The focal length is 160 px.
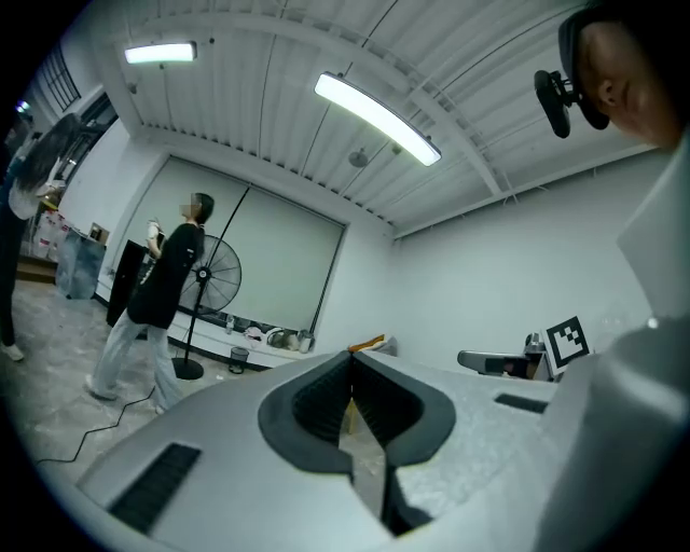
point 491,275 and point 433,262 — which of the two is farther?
point 433,262

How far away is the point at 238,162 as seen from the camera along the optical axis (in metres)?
1.86

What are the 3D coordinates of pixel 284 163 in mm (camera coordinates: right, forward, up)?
(-931, 2045, 1630)

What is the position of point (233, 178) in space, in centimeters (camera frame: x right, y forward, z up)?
(-176.3, 200.7, 147.8)

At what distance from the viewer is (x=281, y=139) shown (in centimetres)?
163.9

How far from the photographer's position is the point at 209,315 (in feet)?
5.97

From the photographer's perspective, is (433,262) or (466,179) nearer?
(466,179)

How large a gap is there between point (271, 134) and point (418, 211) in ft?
7.83

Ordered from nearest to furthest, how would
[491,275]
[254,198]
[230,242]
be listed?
[491,275] < [230,242] < [254,198]

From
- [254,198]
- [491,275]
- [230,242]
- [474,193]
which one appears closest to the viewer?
[491,275]

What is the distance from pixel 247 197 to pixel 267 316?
1.80m

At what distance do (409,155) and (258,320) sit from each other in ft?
9.29

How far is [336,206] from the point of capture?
8.239ft

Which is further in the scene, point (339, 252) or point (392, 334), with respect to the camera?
point (339, 252)

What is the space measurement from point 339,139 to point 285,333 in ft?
8.34

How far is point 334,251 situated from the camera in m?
2.71

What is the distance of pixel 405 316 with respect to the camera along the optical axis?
7.425 feet

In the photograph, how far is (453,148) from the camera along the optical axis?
4.076 ft

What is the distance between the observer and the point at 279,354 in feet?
6.35

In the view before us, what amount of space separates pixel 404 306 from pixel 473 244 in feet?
4.23

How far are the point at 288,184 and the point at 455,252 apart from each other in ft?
8.37

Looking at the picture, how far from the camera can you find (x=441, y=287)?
1935 millimetres

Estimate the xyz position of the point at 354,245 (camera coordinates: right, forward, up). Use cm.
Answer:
(11.5, 264.7, 46.6)
